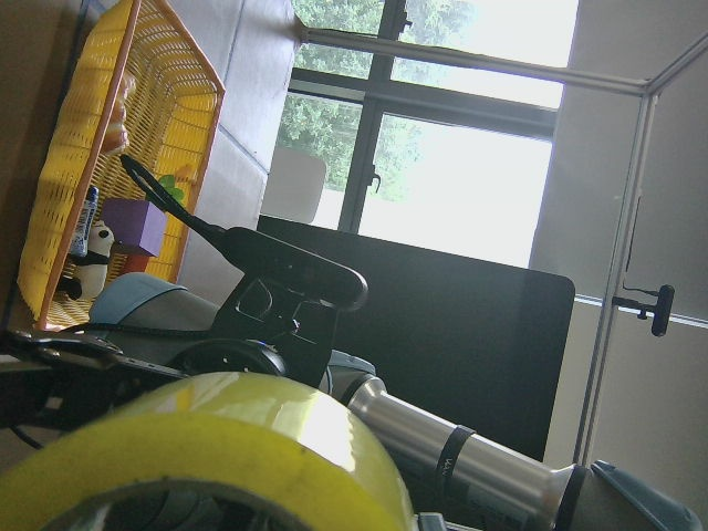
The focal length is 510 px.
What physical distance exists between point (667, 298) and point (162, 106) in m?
1.119

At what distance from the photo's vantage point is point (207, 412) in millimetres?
140

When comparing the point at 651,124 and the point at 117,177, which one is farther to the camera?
the point at 651,124

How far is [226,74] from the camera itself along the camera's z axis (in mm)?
973

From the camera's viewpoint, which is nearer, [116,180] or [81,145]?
[81,145]

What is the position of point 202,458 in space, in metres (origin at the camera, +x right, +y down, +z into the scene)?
(-0.039, 0.049, 0.132)

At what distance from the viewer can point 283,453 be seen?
0.131m

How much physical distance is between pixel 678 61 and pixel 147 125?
1107mm

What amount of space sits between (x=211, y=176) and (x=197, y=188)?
0.697 ft

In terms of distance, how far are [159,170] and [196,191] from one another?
0.061 m

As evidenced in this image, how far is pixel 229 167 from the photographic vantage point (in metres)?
1.089

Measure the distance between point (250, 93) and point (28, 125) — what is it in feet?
2.152

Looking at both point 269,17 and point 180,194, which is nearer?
point 180,194

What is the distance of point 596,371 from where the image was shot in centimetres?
122.1

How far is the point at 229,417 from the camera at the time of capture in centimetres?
13.7

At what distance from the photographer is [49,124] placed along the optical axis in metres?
0.550

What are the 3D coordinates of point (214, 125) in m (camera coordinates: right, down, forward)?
(-0.223, -0.227, 0.818)

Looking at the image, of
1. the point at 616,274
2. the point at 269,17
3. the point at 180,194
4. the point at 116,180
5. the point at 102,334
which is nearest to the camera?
the point at 102,334

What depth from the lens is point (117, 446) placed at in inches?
5.37

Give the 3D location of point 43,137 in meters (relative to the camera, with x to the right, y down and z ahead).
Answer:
(-0.331, -0.140, 0.547)

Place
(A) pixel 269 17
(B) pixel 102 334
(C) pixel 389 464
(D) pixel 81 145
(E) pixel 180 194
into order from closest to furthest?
(C) pixel 389 464 → (B) pixel 102 334 → (D) pixel 81 145 → (E) pixel 180 194 → (A) pixel 269 17

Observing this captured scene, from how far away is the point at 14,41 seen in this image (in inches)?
19.05

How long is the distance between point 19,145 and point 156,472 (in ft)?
1.670
